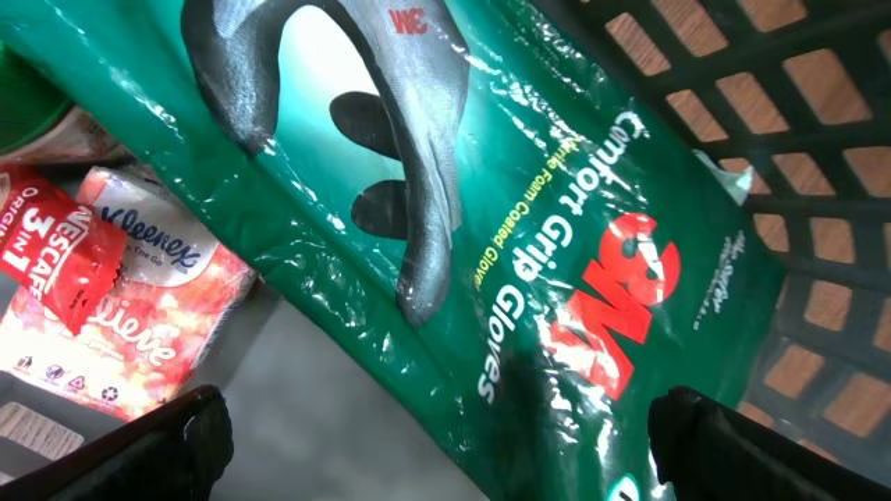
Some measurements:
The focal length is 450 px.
Q1. Lateral offset, tool tip to the green cap at pixel <35, 105>? Give it in cm.
A1. left 8.2 cm

Q2. The green cap at pixel <35, 105>: still ahead of the fingertips after they advance 1 cm in the direction they face?
A2. yes

Q3. Is the green cap at pixel <35, 105> higher or lower than the gripper's aim point in the wrist camera, and by what distance? Give it in cm.
A3. up 5.9 cm

